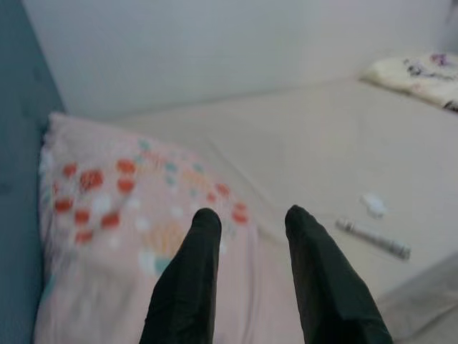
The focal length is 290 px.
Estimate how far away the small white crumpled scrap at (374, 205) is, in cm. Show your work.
Physical size ≈ 6.9 cm
Edges: (366, 193), (382, 218)
Size in pixels = √((382 - 366)² + (218 - 193)²) = 30 px
Distance = focal length × physical size / size in pixels = 290 × 6.9 / 30 = 66.7 cm
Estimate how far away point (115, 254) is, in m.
0.316
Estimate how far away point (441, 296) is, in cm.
63.8
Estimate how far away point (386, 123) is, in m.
0.961
